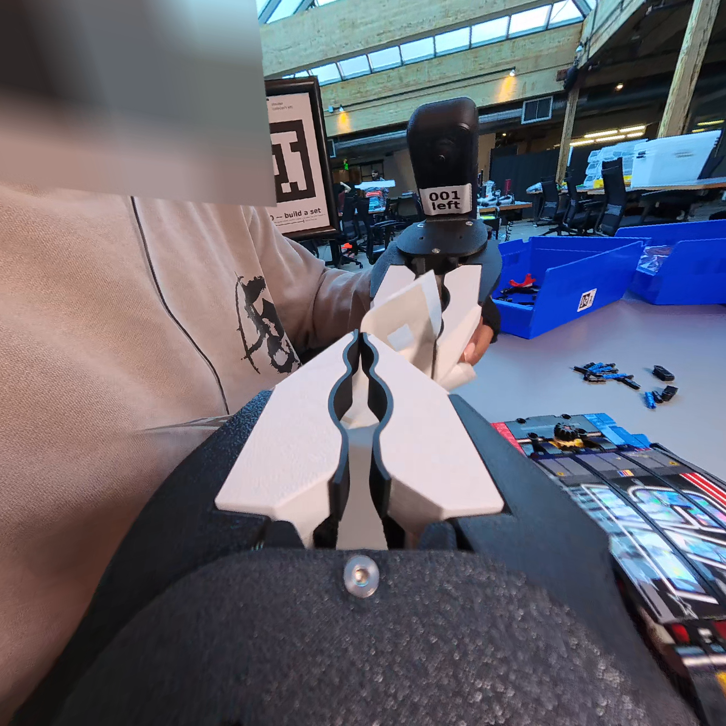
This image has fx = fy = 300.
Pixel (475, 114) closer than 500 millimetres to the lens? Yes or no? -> yes
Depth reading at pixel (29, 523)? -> Depth: 150 millimetres.
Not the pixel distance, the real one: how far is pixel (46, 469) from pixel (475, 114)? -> My estimate is 314 millimetres.
